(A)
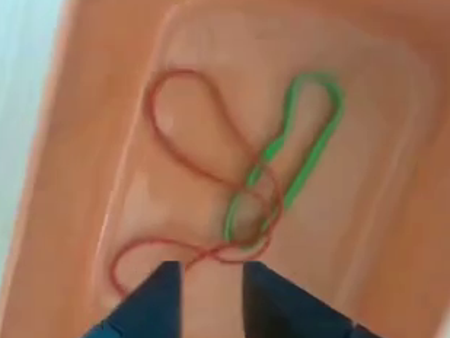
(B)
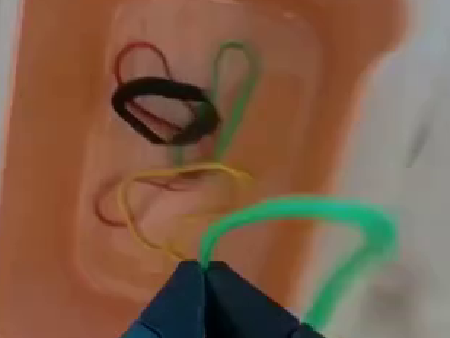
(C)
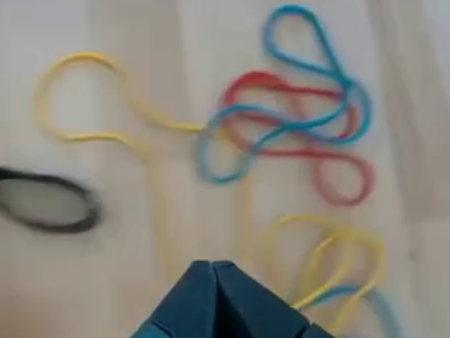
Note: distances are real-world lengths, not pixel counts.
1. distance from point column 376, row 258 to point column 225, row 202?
About 7.5 cm
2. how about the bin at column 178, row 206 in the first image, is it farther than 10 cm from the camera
Yes
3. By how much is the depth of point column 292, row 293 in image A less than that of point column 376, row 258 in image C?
14.1 cm
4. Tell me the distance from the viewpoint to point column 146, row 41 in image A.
About 18.5 cm
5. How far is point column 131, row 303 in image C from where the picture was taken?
About 21.3 cm
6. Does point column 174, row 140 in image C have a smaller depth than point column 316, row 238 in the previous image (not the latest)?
Yes
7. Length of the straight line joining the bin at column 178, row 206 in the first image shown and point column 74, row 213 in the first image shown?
About 4.6 cm
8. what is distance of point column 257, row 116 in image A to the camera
About 19.8 cm
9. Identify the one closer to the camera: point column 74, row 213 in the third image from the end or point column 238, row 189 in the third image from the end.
Point column 74, row 213 in the third image from the end
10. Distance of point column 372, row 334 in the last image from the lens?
About 22.2 cm
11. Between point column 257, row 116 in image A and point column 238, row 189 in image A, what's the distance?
About 3.1 cm
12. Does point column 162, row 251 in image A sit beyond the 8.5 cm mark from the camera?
Yes
